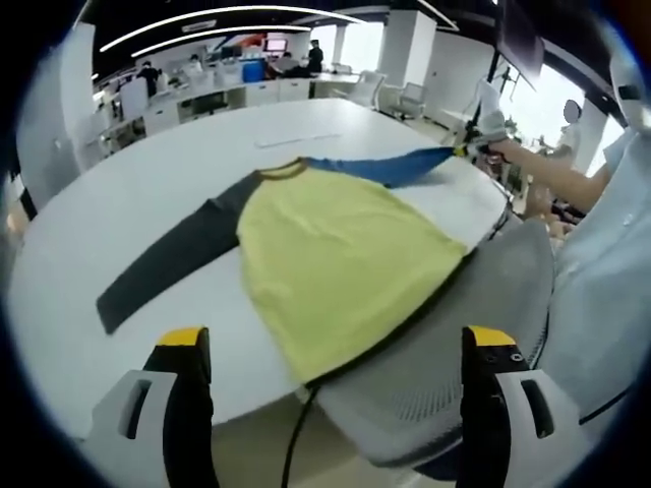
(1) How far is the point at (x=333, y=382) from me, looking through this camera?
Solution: 21.0 cm
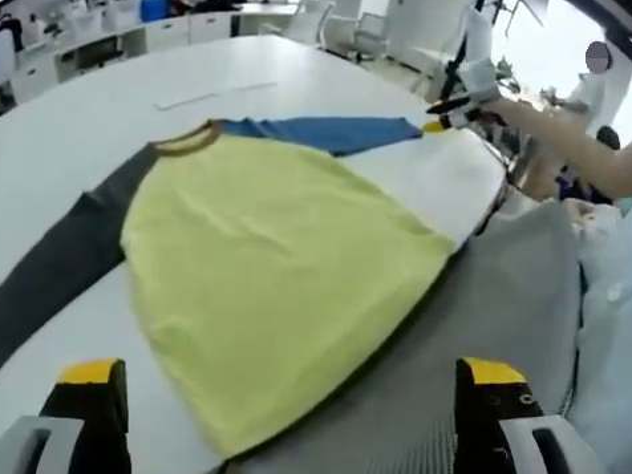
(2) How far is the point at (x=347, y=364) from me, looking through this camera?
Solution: 24.6 cm
